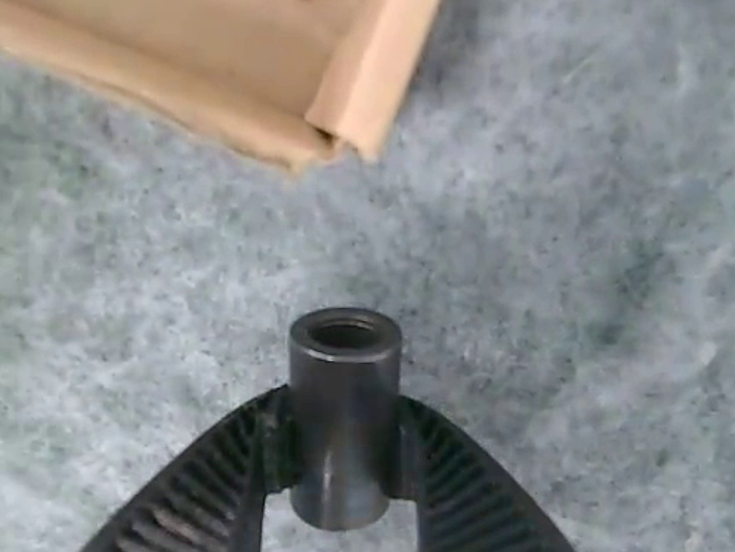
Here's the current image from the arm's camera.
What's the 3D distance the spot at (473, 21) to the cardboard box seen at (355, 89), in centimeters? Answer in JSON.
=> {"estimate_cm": 5.0}
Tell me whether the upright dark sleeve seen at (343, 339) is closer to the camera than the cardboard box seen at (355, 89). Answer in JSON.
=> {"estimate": false}
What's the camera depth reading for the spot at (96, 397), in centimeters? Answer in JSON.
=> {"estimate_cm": 12.5}
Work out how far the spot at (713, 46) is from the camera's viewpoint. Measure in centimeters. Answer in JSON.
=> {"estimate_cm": 11.9}
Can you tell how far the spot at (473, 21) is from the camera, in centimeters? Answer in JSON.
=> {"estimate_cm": 11.7}
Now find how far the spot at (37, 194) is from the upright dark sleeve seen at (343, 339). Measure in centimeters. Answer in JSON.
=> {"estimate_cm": 5.9}
